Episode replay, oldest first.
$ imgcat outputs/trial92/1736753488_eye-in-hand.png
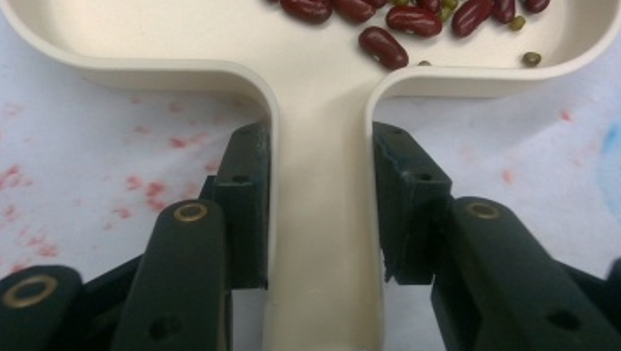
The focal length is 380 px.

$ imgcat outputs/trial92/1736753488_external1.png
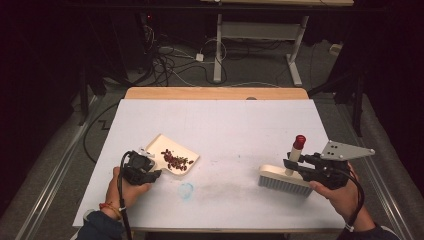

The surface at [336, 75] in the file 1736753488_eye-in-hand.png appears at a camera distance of 10.9 cm.
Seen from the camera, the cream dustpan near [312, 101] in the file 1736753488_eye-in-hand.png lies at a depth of 10.7 cm.
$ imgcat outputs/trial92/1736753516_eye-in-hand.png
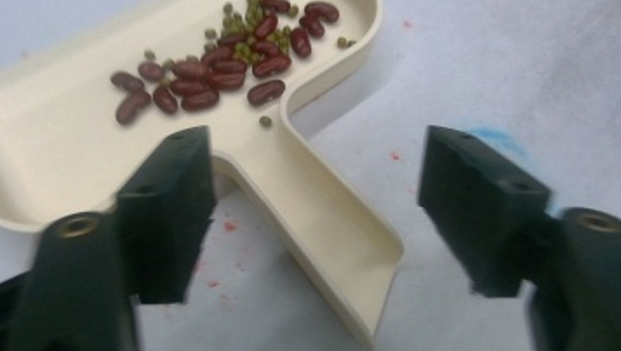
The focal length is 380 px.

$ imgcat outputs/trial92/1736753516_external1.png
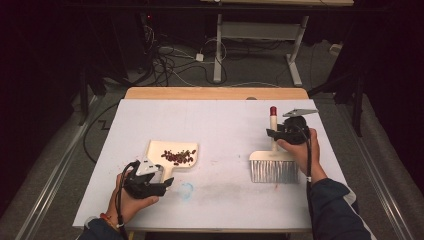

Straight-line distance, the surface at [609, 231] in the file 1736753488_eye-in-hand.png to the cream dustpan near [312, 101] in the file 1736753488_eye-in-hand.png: 9.9 cm.
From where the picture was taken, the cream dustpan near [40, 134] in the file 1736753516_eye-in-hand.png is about 15.3 cm away.
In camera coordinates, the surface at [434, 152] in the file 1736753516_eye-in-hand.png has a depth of 9.9 cm.
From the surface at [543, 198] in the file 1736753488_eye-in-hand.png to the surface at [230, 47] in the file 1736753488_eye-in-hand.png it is 10.5 cm.
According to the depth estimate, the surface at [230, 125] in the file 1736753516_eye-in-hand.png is 15.5 cm from the camera.
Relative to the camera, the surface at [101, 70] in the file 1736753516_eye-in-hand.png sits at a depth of 16.8 cm.
